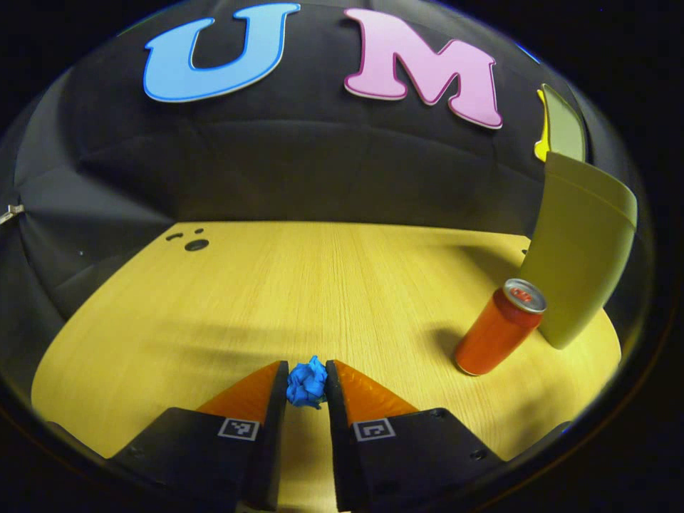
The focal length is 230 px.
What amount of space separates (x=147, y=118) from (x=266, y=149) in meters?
0.288

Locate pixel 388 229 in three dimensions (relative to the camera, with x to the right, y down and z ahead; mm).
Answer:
(117, -75, 558)

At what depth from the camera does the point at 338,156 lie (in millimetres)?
410

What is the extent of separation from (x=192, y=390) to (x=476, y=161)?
657 mm

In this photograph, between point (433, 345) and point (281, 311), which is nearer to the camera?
point (433, 345)

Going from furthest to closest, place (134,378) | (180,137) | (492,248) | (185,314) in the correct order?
(492,248)
(180,137)
(185,314)
(134,378)

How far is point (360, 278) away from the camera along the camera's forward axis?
1.203 feet

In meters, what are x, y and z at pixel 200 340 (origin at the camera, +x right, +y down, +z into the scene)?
(-0.161, 0.112, 0.212)

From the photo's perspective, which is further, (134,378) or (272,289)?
(272,289)

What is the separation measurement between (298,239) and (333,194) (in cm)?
13.6

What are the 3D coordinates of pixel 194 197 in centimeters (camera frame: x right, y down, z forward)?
(-33.6, -16.3, 43.7)

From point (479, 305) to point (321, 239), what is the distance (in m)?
0.340

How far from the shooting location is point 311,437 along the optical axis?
13.6 centimetres

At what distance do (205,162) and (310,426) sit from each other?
523mm

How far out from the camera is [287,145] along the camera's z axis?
382 mm

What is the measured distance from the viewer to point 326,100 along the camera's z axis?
0.323 metres

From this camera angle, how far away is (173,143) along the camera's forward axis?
1.051 ft

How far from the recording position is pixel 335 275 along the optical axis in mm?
366

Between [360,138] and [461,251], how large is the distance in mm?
356

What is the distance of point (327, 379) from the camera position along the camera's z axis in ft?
0.376

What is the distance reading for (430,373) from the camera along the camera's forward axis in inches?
8.29

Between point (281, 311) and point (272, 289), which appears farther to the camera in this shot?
point (272, 289)

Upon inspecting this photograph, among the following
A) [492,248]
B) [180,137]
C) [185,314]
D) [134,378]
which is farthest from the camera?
[492,248]
